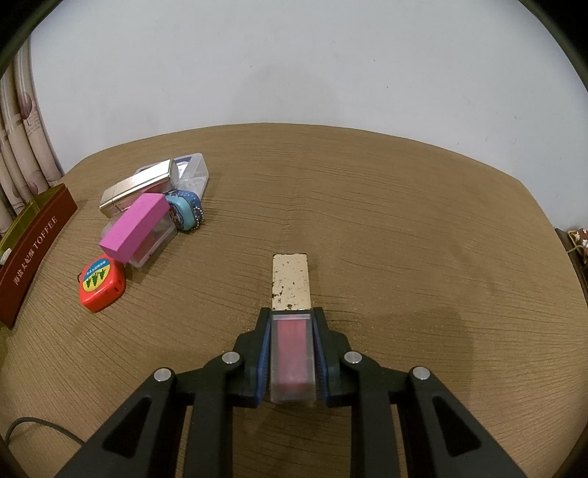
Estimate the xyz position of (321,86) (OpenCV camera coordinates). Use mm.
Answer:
(46, -268, 297)

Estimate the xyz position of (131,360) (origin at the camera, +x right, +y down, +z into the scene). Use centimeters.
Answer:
(-10.8, 7.4, 11.0)

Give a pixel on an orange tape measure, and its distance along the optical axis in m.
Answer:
(101, 284), 0.130 m

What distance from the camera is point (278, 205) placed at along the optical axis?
19.8cm

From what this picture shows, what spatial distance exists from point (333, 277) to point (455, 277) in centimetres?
9.8

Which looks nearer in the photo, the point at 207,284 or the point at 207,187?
the point at 207,284

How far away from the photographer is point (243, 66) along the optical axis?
11.37 inches

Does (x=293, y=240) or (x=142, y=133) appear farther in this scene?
(x=142, y=133)

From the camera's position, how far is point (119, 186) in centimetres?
16.2

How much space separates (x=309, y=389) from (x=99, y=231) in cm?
27.7

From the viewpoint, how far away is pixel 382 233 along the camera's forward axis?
0.170m

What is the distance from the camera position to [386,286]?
14.1 cm

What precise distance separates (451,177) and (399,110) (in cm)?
15.5

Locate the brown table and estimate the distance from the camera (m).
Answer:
(385, 206), 0.191 m

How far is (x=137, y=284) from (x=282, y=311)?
0.125 m

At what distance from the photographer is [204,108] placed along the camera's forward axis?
0.360 m

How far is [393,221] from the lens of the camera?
0.179m

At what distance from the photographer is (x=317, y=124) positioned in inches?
13.78

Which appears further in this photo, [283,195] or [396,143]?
[396,143]
